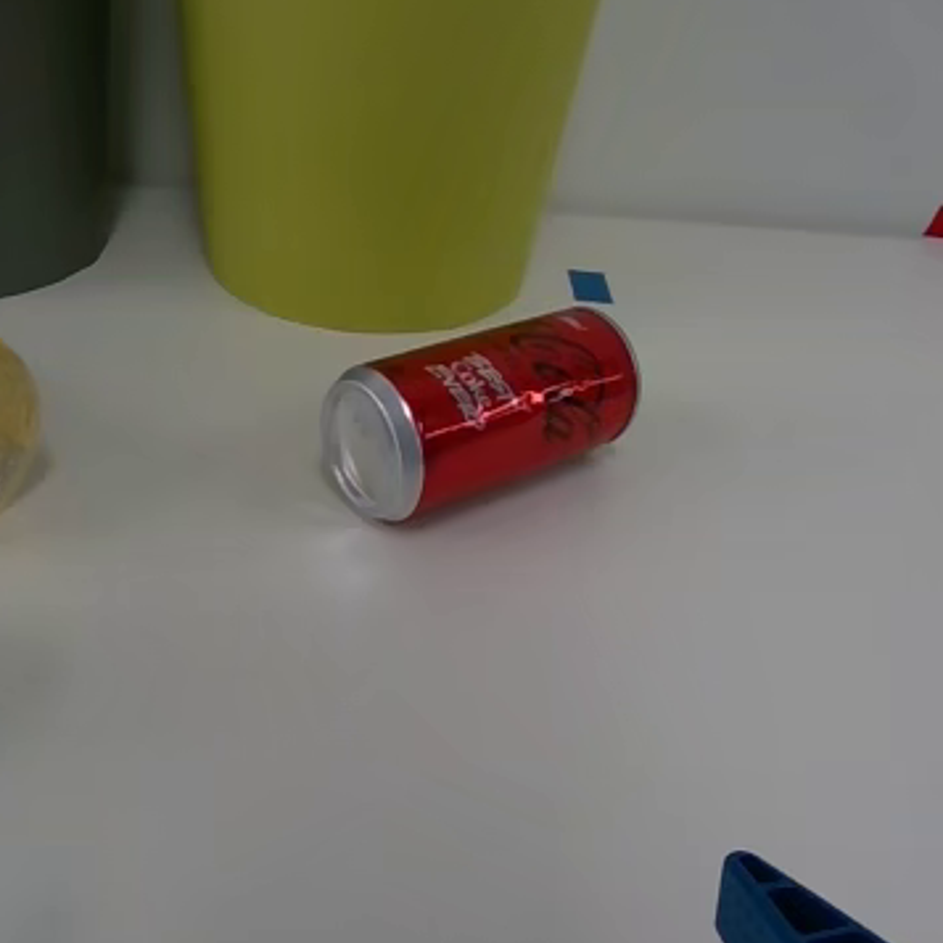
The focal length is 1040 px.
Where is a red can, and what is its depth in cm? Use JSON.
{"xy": [426, 429], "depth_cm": 32.0}
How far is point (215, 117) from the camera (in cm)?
43.3
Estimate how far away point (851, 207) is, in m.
0.60
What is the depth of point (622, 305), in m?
0.50
